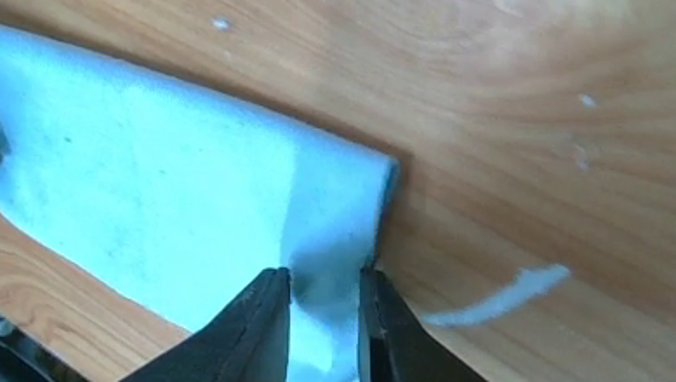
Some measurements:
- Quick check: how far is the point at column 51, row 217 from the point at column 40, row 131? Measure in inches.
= 1.1
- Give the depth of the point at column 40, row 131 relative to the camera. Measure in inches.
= 7.3
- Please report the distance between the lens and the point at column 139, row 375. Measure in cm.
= 9.3
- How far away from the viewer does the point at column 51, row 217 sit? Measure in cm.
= 20.3
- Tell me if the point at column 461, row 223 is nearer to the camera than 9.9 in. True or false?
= True
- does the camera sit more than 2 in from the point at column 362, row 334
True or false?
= True
